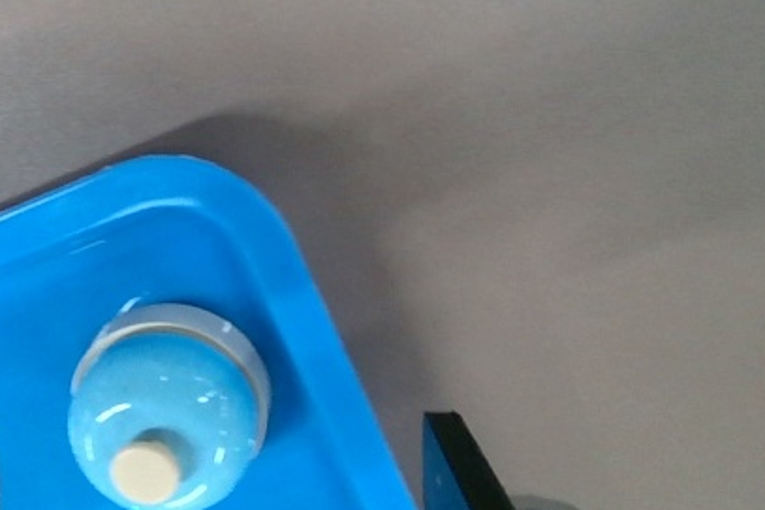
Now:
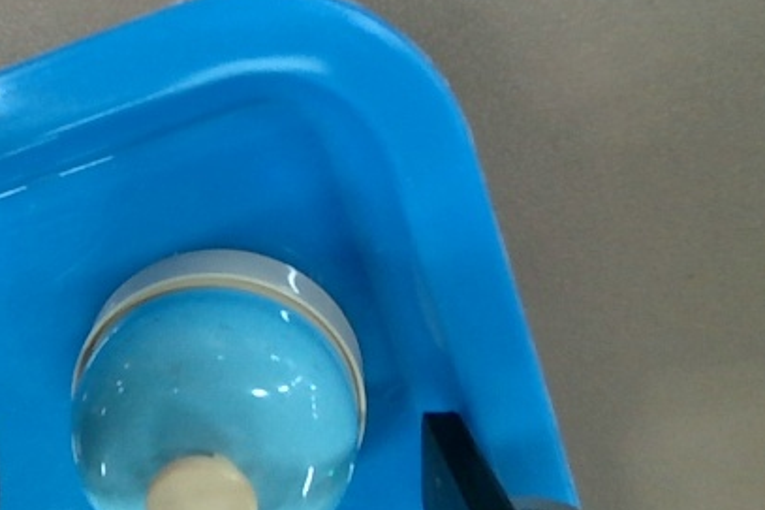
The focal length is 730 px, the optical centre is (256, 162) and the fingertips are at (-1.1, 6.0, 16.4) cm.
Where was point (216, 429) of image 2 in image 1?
[155, 424]
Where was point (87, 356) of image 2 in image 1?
[82, 373]
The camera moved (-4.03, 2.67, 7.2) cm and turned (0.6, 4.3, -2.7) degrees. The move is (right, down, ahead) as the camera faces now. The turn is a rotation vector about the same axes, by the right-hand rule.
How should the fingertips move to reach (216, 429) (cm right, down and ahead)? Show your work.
Match in image 1: (155, 424)
Lens distortion: small
With the camera's turn undone = (155, 424) rotated by (-0.6, -4.3, 2.7) degrees = (85, 430)
Disparity in x = 85 - 216 = -131 px
Pixels from centre = 85 - 256 = -171 px
Depth = (focal length * move right - pixels from centre * move ahead) / disparity = (730 * (-4.03) - (-171) * 7.2) / (-131) = (-2941.9 - (-1231.2)) / (-131) = -1710.7 / (-131) = 13.1 cm
Right of the camera = (x - centre x) * depth / focal length = (216 - 256) * 13.1 / 730 = -0.7 cm
Down from the camera = (y - centre y) * depth / focal length = (429 - 162) * 13.1 / 730 = 4.8 cm
Offset = (right, down, depth) - fingertips = (-0.7, 4.8, 13.1) - (-1.1, 6.0, 16.4) = (0.4, -1.2, -3.3) cm
Between the fingers? maybe
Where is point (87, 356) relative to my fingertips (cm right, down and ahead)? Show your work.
Match in image 1: (82, 373)
Lens distortion: small
With the camera's turn undone = (82, 373) rotated by (-0.6, -4.3, 2.7) degrees = (12, 376)
Disparity in x = 12 - 87 = -75 px
Pixels from centre = 12 - 256 = -244 px
Depth = (focal length * move right - pixels from centre * move ahead) / disparity = (730 * (-4.03) - (-244) * 7.2) / (-75) = (-2941.9 - (-1756.8)) / (-75) = -1185.1 / (-75) = 15.8 cm
Right of the camera = (x - centre x) * depth / focal length = (87 - 256) * 15.8 / 730 = -3.7 cm
Down from the camera = (y - centre y) * depth / focal length = (356 - 162) * 15.8 / 730 = 4.2 cm
Offset = (right, down, depth) - fingertips = (-3.7, 4.2, 15.8) - (-1.1, 6.0, 16.4) = (-2.6, -1.8, -0.6) cm
Between the fingers? no
